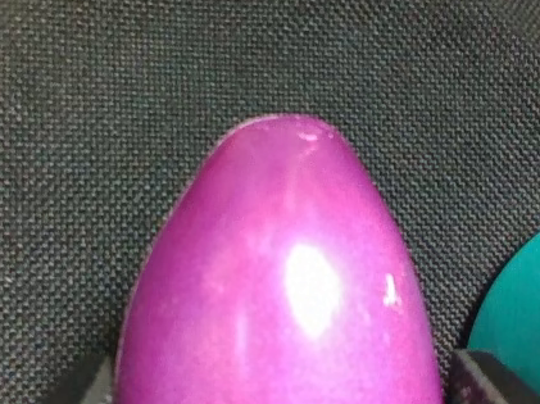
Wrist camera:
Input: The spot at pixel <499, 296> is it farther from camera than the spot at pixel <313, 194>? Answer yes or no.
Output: yes
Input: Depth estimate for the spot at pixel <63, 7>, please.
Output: I'd estimate 168 millimetres.
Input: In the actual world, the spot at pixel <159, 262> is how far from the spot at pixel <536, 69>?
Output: I'd say 124 millimetres.
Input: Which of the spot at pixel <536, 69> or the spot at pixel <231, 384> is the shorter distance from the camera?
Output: The spot at pixel <231, 384> is closer to the camera.
